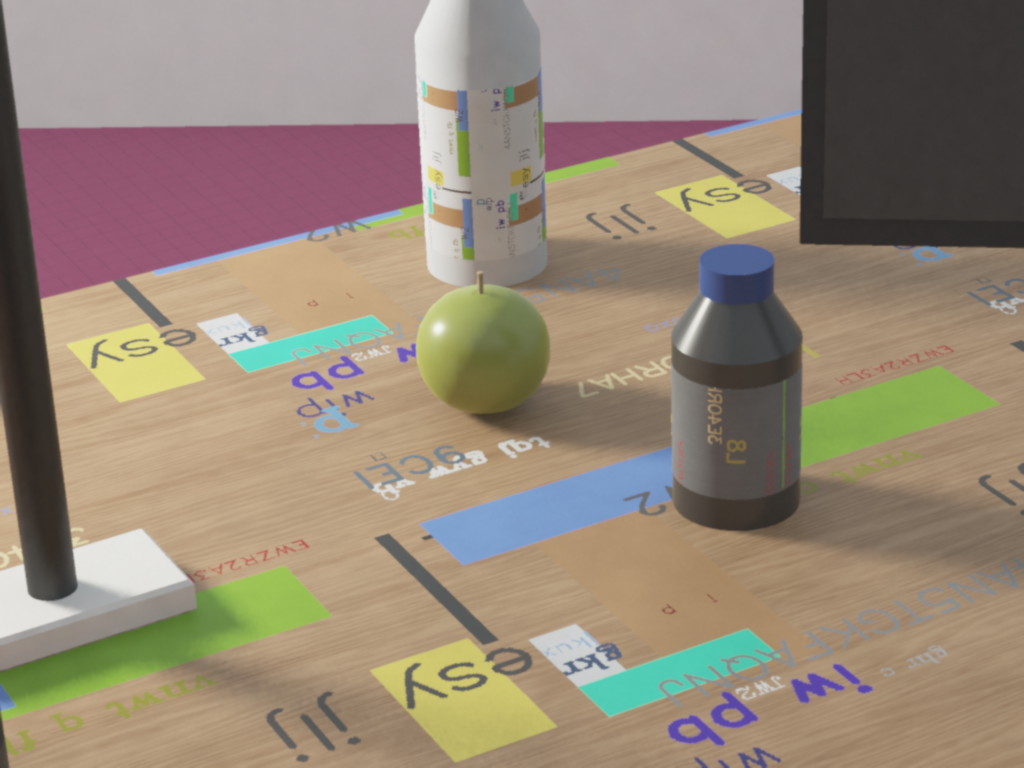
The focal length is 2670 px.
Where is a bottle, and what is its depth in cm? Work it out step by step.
Position in the image: (736, 396)
Edges: (737, 244), (737, 530)
Span in the image = 530 - 244 = 286 px
True span: about 11.8 cm
Distance = focal length * true span / span in the image = 2670 * 11.8 / 286 = 110.2 cm
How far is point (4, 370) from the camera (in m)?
0.996
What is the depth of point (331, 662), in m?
1.023
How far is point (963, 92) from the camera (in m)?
0.995
